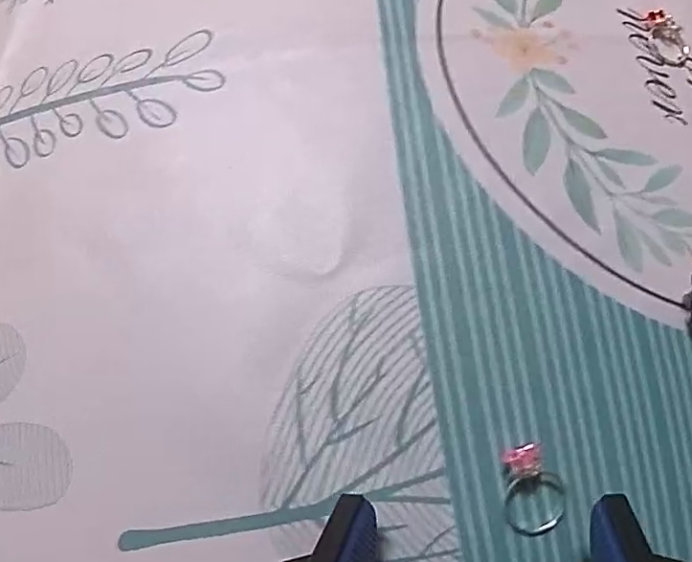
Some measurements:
How far back from the surface at (84, 480) is the surface at (497, 175) along the optical axis? Give it in mm.
Something like 25 millimeters.
How far back from the lens is the surface at (408, 94)? Give it in mm.
About 171 millimeters from the camera.
Can you estimate how far the surface at (423, 250) is from the surface at (554, 125)? Give it in mm.
Around 59 millimeters, point to point.
Tell me the distance from the viewpoint to the surface at (460, 275). Give it in mm.
Somewhere near 152 millimeters.
